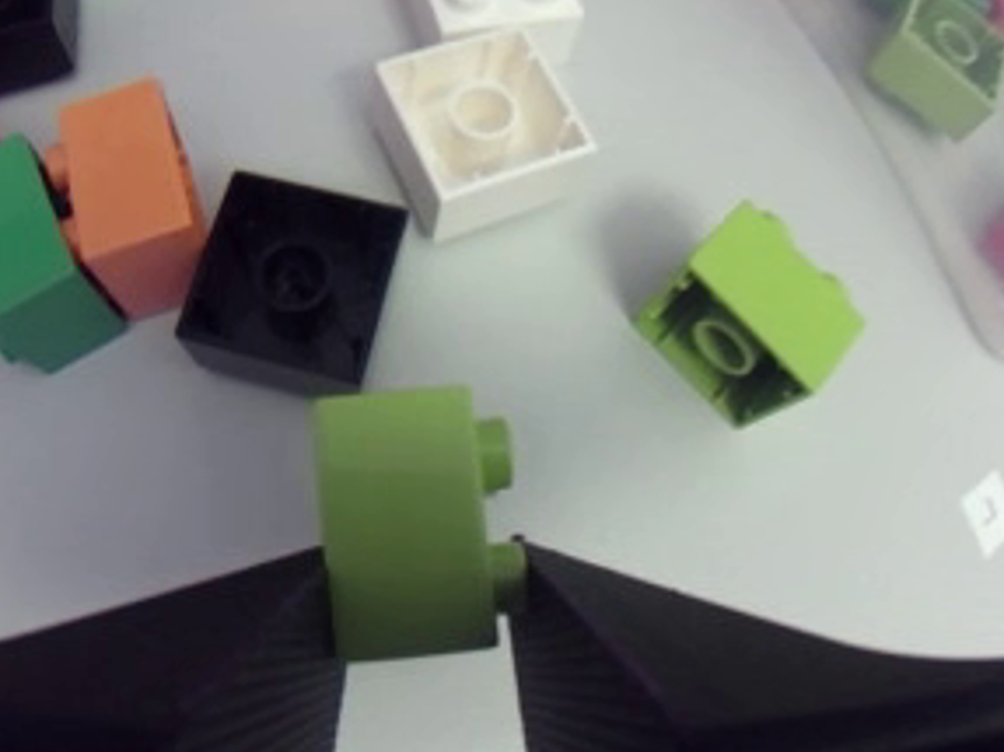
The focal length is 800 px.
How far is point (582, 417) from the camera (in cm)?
14.9
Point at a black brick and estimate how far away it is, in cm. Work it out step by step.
Location: (288, 278)
Edges: (201, 262), (383, 310)
Apparent size = √((383 − 201)² + (310 − 262)²) = 188 px
True size ≈ 3.3 cm
Distance = focal length × true size ÷ apparent size = 800 × 3.3 ÷ 188 = 14.0 cm
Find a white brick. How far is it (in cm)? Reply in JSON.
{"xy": [481, 113], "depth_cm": 14.8}
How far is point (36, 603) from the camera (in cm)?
12.9
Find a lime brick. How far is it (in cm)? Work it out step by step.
Location: (414, 505)
Edges: (404, 388), (433, 652)
Apparent size = √((433 − 404)² + (652 − 388)²) = 266 px
True size ≈ 3.1 cm
Distance = focal length × true size ÷ apparent size = 800 × 3.1 ÷ 266 = 9.3 cm
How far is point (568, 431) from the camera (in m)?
0.15
